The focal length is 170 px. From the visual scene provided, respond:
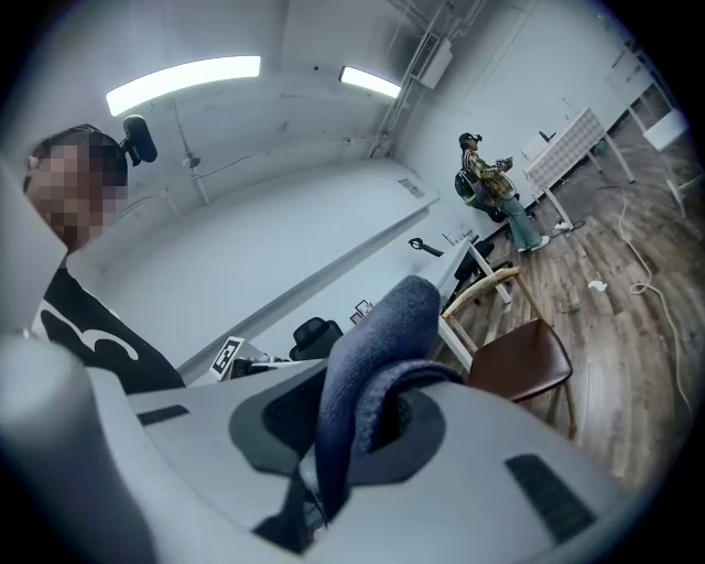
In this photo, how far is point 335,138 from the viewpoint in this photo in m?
2.244

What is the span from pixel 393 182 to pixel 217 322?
3.548 m

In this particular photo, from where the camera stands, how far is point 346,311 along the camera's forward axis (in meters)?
1.757

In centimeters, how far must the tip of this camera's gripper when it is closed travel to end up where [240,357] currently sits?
19.6

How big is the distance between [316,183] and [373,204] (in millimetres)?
928

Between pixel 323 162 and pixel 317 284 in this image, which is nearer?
pixel 317 284

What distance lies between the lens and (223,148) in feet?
4.383

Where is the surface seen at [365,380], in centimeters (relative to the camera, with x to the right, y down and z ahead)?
(1.0, 4.7, 7.3)

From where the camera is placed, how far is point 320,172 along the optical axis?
2.413 m

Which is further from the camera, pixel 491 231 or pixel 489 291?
pixel 491 231

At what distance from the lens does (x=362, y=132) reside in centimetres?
252.4

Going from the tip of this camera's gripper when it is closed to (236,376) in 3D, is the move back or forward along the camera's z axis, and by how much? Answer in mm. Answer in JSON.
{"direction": "forward", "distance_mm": 89}

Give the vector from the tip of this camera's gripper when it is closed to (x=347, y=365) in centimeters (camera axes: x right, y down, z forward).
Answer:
(0.9, -1.3, -3.2)

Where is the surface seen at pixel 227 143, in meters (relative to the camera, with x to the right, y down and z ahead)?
(-1.326, -1.585, 1.335)

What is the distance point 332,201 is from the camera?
218.6cm

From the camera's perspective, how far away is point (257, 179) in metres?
1.927

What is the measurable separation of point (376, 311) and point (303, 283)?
1.635 meters

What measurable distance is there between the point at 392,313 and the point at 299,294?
1.668 m

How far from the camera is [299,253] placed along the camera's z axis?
1.714m

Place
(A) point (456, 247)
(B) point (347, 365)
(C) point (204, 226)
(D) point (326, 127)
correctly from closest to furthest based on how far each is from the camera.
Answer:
(B) point (347, 365) → (A) point (456, 247) → (C) point (204, 226) → (D) point (326, 127)

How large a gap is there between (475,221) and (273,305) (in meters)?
4.098

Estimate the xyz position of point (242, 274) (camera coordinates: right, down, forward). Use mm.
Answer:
(-963, -70, 1457)

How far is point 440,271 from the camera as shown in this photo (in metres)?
1.103

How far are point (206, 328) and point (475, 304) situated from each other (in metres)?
2.819

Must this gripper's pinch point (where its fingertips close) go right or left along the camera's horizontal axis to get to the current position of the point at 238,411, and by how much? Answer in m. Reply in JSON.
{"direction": "left", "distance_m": 0.030}

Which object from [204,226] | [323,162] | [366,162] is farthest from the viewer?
[366,162]

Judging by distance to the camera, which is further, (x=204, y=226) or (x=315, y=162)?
(x=315, y=162)
